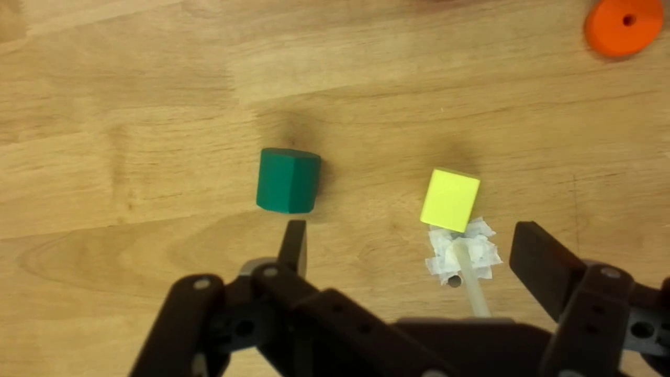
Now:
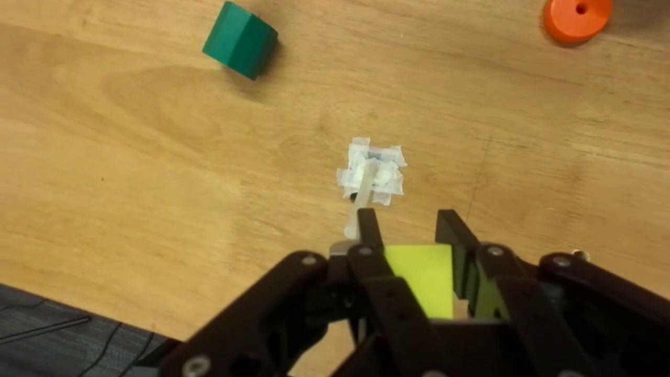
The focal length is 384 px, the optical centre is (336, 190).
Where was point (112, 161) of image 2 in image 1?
hidden
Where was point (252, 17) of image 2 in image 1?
[296, 159]
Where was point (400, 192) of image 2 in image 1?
[498, 262]
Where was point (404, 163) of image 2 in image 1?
[492, 232]
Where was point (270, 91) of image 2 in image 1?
[330, 209]
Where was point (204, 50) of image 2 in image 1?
[258, 203]
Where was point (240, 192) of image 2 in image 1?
hidden
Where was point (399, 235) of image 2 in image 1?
[512, 302]
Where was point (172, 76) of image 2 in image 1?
[230, 226]
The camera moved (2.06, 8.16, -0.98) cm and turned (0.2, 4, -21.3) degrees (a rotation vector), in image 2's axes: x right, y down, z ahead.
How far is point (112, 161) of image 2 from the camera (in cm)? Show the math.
Same point in image 1: hidden, so can't triangulate
Depth by eye ≈ 31.0 cm
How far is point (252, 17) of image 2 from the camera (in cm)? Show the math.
Same point in image 1: (296, 159)
Lens distortion: small
With the camera's turn undone = (296, 159) rotated by (-0.2, -4, 21.3) degrees = (283, 143)
Shift in y = 143 - 17 = 126 px
Pixels from centre = 143 - 190 = -47 px
Depth = (focal length · move down - pixels from centre · move ahead) / shift = (384 · 8.16 - (-47) · (-0.98)) / 126 = (3133.44 - 46.06) / 126 = 3087.38 / 126 = 24.5 cm
